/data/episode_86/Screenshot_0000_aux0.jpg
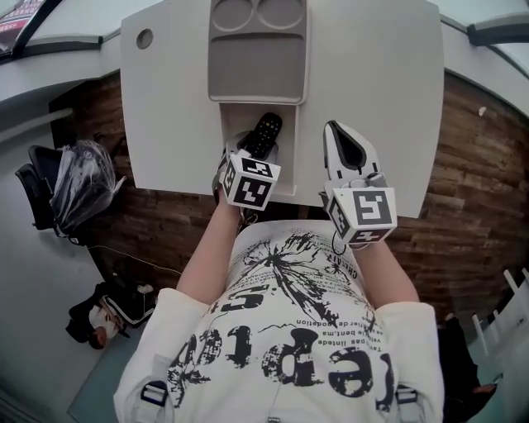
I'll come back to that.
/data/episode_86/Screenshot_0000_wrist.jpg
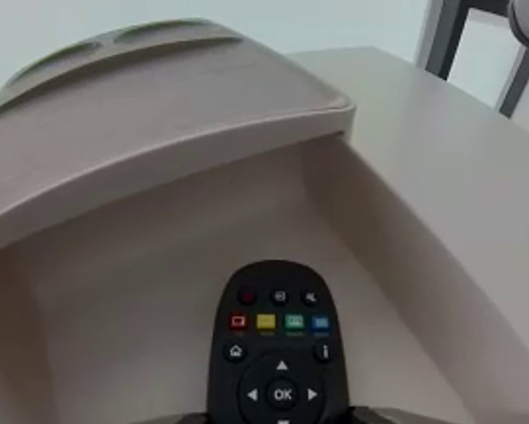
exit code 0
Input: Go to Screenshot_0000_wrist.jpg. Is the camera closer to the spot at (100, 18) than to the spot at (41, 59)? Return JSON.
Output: {"estimate": false}
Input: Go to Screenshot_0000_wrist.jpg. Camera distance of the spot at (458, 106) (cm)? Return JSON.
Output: {"estimate_cm": 32.8}
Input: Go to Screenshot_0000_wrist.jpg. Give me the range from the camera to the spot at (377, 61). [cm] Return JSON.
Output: {"estimate_cm": 43.7}
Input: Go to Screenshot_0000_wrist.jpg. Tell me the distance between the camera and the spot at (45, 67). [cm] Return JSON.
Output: {"estimate_cm": 21.6}
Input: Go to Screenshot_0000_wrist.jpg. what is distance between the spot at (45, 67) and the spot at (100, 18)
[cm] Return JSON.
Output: {"estimate_cm": 49.1}
